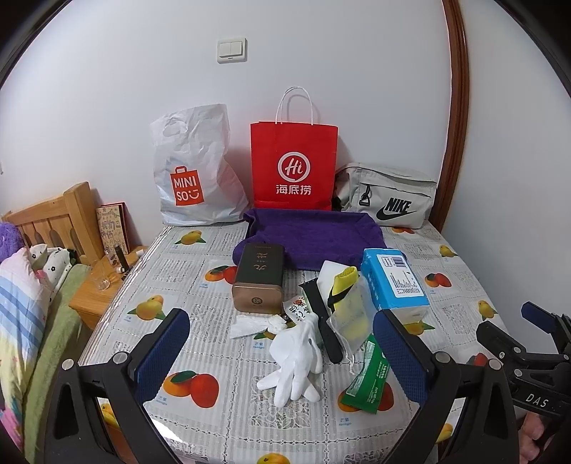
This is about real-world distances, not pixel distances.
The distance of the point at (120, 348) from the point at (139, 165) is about 25.5 in.
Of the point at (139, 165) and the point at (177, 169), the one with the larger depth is the point at (139, 165).
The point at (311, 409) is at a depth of 9.0 in.
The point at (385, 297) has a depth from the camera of 12.9 in.
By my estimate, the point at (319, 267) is 17.6 in from the camera.
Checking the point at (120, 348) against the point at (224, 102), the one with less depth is the point at (120, 348).
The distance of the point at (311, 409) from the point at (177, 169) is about 22.0 in.
